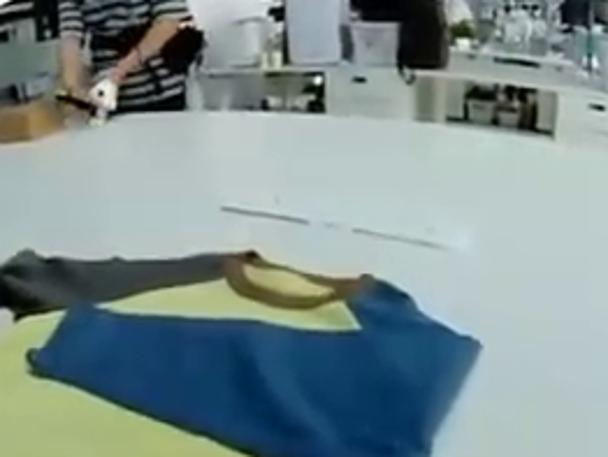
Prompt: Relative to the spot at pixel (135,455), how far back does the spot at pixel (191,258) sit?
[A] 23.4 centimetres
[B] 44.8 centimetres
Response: A

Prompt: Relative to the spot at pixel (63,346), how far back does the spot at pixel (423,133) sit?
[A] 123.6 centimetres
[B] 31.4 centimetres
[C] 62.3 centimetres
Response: C

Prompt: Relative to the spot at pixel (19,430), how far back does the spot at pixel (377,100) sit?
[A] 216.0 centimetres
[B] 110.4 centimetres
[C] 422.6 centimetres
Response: A

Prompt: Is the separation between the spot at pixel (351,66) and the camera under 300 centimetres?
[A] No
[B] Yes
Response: B

